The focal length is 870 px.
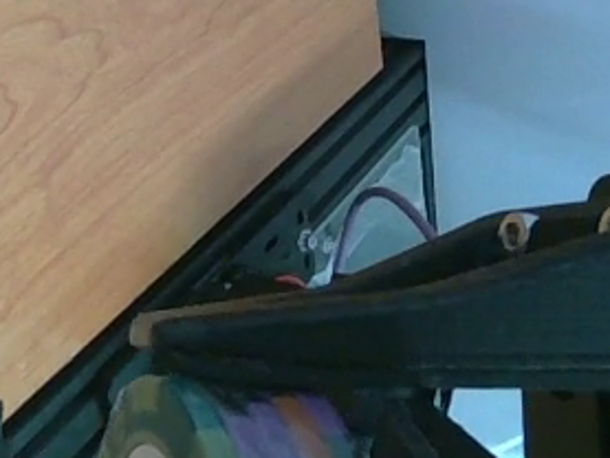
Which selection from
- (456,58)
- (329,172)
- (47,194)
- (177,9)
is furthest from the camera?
(456,58)

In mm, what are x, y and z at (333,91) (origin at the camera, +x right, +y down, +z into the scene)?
(19, -96, 603)

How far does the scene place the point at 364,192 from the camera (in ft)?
2.156

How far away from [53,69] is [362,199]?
0.324m

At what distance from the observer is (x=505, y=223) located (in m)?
0.142

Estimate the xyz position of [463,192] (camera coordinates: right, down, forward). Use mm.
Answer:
(135, -33, 777)

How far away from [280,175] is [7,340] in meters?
0.231

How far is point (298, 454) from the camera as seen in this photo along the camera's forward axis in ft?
0.287

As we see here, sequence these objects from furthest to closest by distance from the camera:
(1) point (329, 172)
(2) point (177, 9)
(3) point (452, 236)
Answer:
(1) point (329, 172)
(2) point (177, 9)
(3) point (452, 236)

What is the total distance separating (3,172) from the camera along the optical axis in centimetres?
35.8

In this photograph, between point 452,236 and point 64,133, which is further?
point 64,133

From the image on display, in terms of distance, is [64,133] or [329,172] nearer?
[64,133]

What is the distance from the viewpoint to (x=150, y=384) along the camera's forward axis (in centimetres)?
9.6

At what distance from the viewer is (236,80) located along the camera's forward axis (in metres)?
0.498

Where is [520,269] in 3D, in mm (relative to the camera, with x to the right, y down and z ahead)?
(22, 4, 96)

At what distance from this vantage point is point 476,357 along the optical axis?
95 millimetres

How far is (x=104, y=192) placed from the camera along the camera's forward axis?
41.7 cm

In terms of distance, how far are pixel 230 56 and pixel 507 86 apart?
11.48 inches

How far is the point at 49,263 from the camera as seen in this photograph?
39.3 cm

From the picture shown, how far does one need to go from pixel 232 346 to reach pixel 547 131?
25.45 inches

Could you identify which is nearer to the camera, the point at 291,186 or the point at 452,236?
the point at 452,236

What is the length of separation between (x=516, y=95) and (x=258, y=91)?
26.3 centimetres

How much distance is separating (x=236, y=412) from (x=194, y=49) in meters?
0.391
